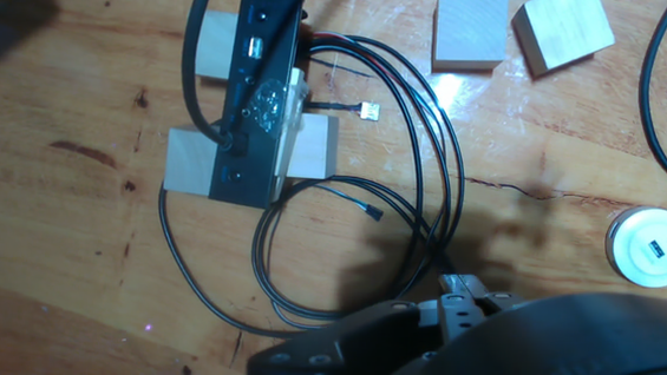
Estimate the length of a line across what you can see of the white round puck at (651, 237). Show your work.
Actual span ≈ 6.0 cm
Edge pixels: (651, 208), (651, 287)
Apparent span = 287 - 208 = 79 px
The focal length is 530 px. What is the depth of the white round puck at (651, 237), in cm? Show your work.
Depth = focal length × actual span / apparent span = 530 × 6.0 / 79 = 40.3 cm
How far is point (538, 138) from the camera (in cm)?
42.5
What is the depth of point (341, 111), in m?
0.439
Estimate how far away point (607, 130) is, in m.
0.420
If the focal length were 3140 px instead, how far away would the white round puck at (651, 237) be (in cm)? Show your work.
Depth = focal length × actual span / apparent span = 3140 × 6.0 / 79 = 238.5 cm
